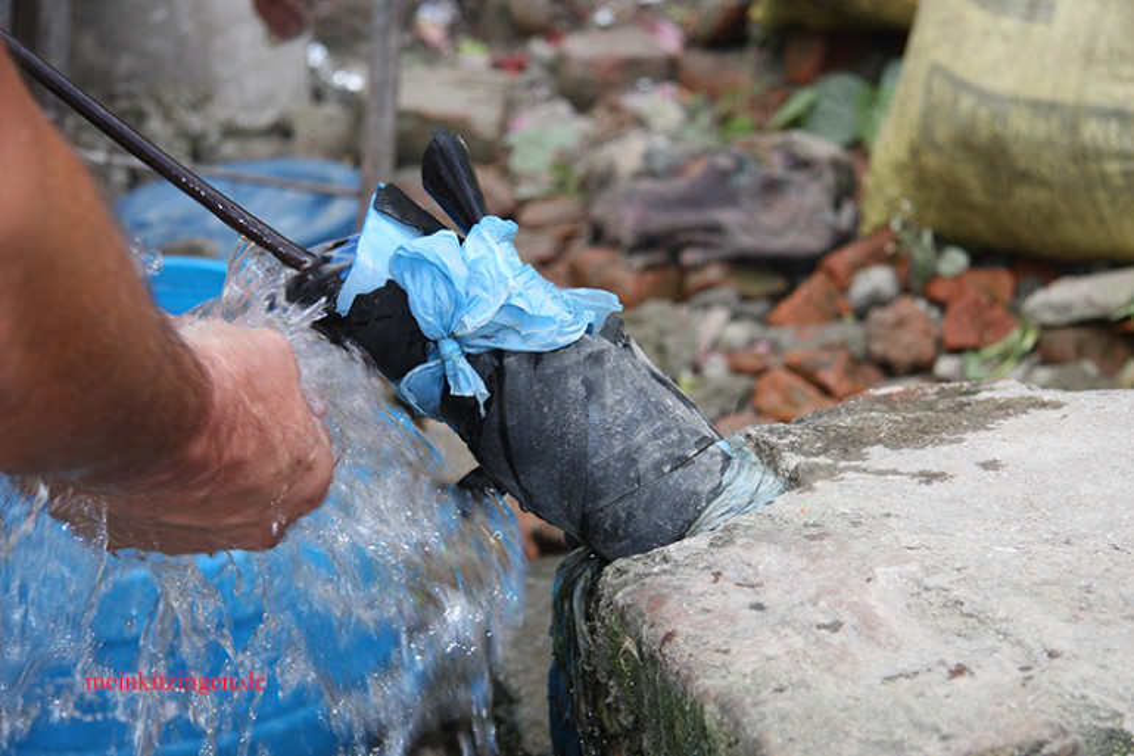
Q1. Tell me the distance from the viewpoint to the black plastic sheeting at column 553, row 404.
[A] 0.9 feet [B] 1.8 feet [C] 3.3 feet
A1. C

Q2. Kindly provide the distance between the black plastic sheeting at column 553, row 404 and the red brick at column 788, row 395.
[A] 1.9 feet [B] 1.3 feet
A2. A

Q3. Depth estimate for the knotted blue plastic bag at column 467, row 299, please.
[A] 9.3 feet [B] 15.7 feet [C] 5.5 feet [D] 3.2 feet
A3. D

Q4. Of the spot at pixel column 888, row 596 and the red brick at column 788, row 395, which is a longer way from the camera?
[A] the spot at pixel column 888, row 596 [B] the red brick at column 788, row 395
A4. B

